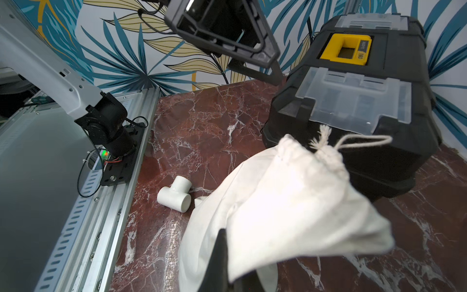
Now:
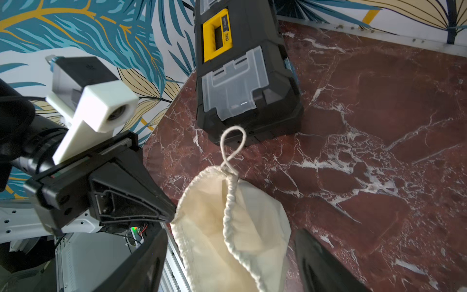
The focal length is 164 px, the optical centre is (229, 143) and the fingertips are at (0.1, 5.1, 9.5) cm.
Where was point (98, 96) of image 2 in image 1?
out of view
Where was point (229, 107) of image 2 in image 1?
[335, 111]
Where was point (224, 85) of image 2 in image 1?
[340, 89]
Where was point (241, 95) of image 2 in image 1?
[358, 111]
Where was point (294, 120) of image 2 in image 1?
[392, 193]
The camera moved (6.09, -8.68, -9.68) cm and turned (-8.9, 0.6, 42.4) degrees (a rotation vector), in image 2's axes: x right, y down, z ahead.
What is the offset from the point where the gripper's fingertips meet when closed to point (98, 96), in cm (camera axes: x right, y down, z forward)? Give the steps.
Same point in image 1: out of view, so can't triangulate
Depth ≈ 11.3 cm
Right of the camera ≈ -9.0 cm
Down from the camera ≈ -3.0 cm
From the fingertips = (right, down, depth) - fingertips = (-9.0, -3.0, 11.3) - (0.1, 5.1, 9.5) = (-9.1, -8.1, 1.8) cm
Between the fingers? no
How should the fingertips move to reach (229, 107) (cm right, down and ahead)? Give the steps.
Same point in image 1: (335, 111)
Lens distortion: small
Without the rotation = (335, 111) rotated by (8.9, -0.6, -42.4) degrees = (279, 17)
Parallax in y = 17 - 107 = -90 px
Pixels from centre = 17 - 143 = -126 px
Depth = (focal length * move down - pixels from centre * move ahead) / parallax = (164 * (-8.68) - (-126) * (-9.68)) / (-90) = (-1423.52 - 1219.68) / (-90) = -2643.2 / (-90) = 29.4 cm
Right of the camera ≈ -0.1 cm
Down from the camera ≈ -6.0 cm
From the fingertips = (right, down, depth) - fingertips = (-0.1, -6.0, 29.4) - (0.1, 5.1, 9.5) = (-0.2, -11.1, 19.9) cm
Between the fingers? no
